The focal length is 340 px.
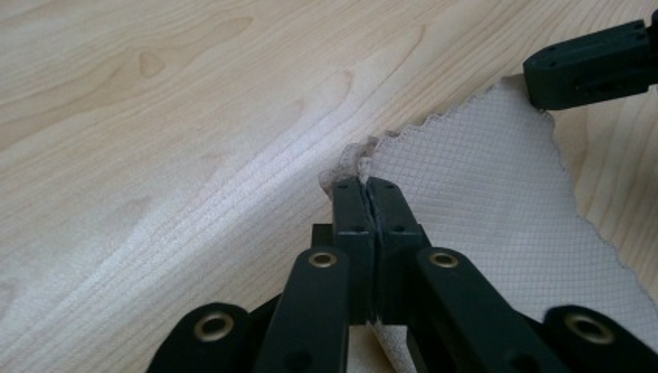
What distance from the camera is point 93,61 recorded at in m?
0.155

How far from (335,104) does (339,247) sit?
10.9 centimetres

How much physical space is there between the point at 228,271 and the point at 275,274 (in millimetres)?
18

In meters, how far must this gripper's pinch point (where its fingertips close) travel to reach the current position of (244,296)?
0.057

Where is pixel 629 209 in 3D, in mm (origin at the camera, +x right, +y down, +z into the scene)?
(163, 12, 182)

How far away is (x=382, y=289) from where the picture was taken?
0.076 m

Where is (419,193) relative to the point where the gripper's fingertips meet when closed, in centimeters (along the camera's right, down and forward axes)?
(2.2, -0.5, 0.5)

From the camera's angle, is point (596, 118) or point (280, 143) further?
point (596, 118)

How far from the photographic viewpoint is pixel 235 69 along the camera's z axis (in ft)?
0.552

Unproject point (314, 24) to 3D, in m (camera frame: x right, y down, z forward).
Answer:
(-0.008, -0.092, 0.189)

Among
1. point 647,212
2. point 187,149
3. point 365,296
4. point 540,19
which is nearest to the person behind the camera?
point 365,296

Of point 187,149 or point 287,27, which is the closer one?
point 187,149

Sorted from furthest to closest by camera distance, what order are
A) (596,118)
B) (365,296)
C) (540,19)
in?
(540,19) > (596,118) > (365,296)

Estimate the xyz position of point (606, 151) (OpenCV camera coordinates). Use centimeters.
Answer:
(16.1, -2.1, 19.4)

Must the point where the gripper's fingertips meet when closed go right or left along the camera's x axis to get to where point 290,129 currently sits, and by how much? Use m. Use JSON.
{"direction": "left", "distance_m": 0.028}

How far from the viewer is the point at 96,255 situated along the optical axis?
0.413 ft

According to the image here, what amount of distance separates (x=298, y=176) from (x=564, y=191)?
0.449 ft

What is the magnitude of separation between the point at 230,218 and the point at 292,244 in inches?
1.10

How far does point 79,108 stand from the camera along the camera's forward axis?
0.478 feet

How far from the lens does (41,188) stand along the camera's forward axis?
0.429ft

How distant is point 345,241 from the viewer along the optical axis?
77 mm

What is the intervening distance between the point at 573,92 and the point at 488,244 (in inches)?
2.96

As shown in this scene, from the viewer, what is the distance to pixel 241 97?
0.163 metres

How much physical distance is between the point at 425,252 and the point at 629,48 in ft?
0.418

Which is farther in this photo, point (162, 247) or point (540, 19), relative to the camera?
point (540, 19)

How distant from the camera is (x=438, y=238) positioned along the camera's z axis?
0.443ft

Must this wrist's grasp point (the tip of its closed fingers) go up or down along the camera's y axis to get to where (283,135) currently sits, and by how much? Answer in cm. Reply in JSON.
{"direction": "up", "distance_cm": 3.1}
